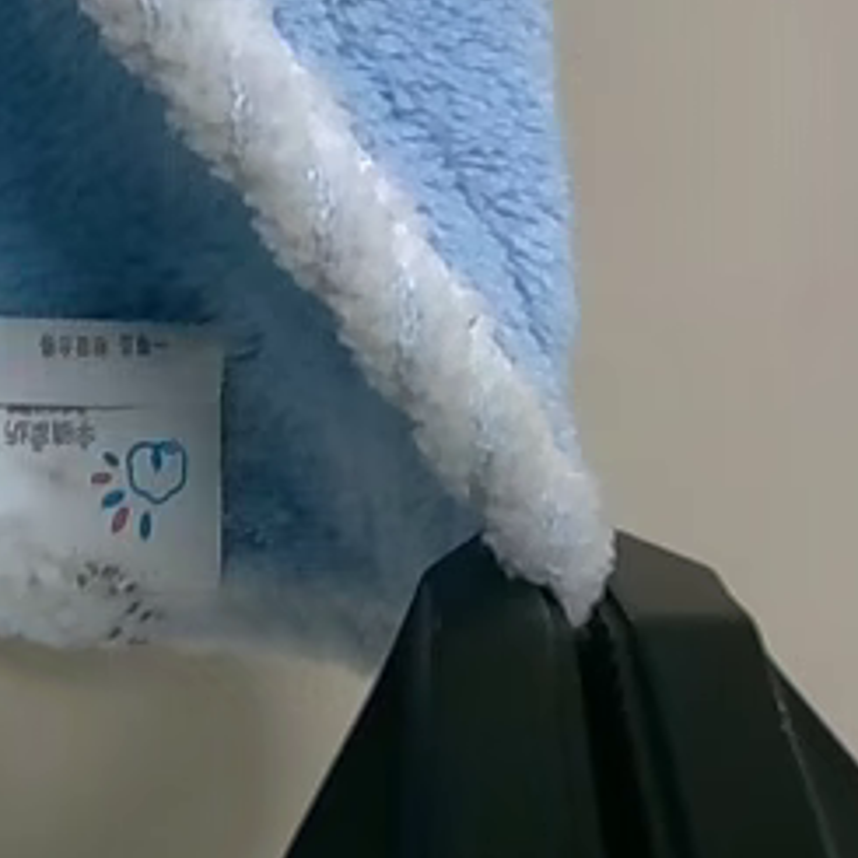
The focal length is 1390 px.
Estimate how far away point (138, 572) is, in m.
0.116
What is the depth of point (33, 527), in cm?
11.3
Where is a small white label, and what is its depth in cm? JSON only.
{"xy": [92, 443], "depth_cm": 11.4}
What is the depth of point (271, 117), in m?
0.078
